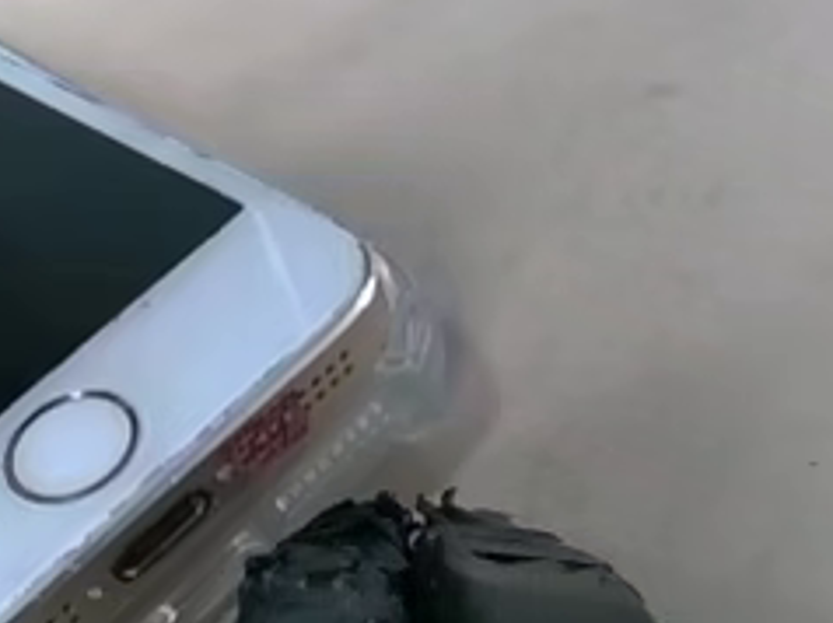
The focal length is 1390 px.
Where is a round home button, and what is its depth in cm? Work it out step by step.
Position in the image: (71, 446)
Edges: (11, 487), (127, 409)
Span in pixels = √((127 - 11)² + (487 - 409)²) = 140 px
Real span ≈ 1.1 cm
Distance = focal length × real span / span in pixels = 1390 × 1.1 / 140 = 10.9 cm
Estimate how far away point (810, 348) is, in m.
0.11
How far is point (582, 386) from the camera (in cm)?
11.3
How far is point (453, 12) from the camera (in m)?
0.14
